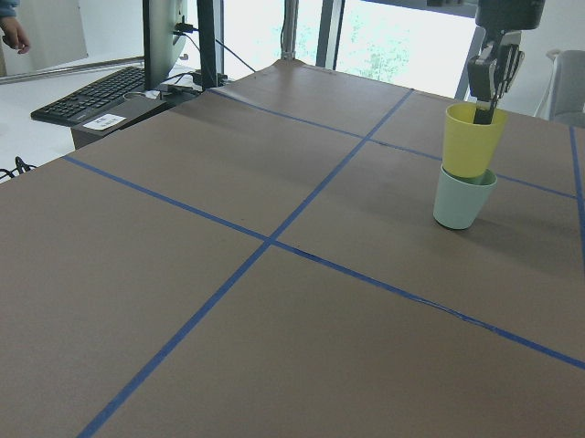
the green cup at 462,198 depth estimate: 587 mm
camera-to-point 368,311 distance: 483 mm
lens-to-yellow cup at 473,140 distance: 548 mm
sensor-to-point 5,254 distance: 505 mm
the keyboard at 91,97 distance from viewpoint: 1110 mm
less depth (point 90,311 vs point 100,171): point 90,311
